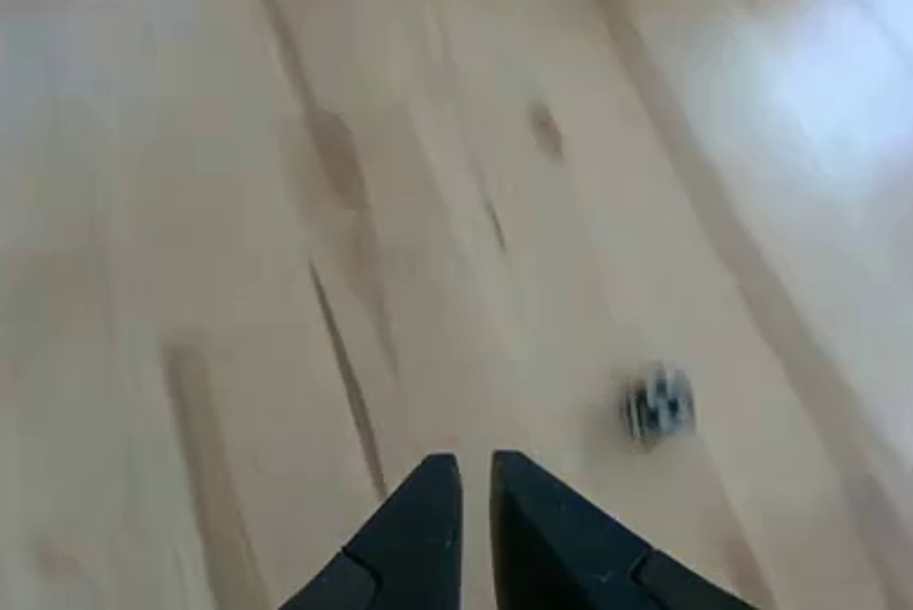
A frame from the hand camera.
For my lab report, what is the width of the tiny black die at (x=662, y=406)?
Just about 2.2 centimeters.
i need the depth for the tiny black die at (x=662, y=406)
The camera is 20.6 centimeters from the tiny black die at (x=662, y=406).
